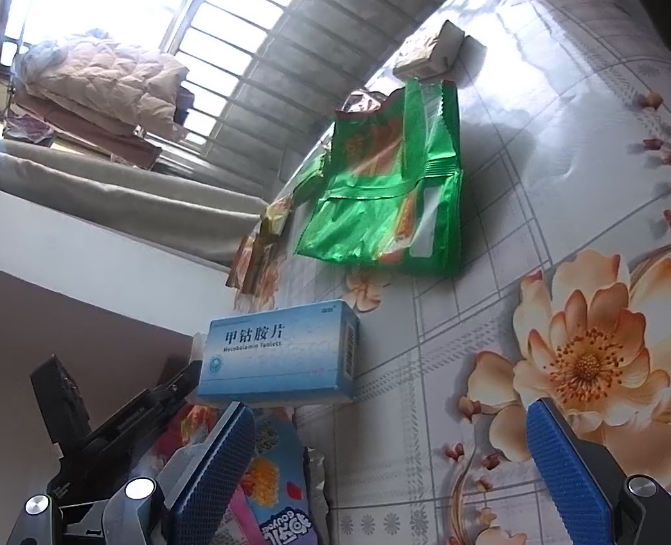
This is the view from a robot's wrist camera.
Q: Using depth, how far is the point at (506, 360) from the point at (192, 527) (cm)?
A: 16.0
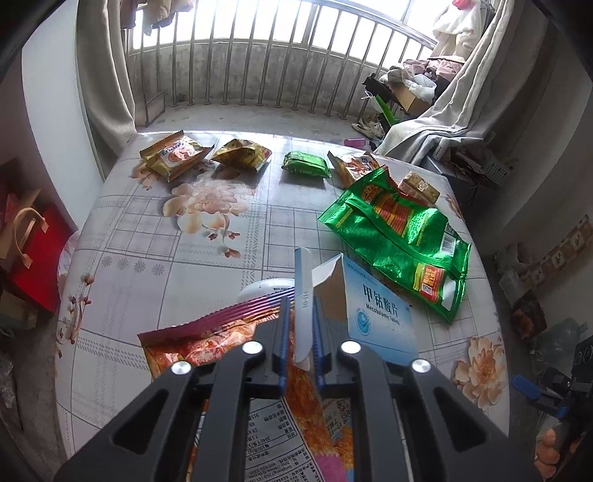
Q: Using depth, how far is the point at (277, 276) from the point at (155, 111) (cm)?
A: 178.4
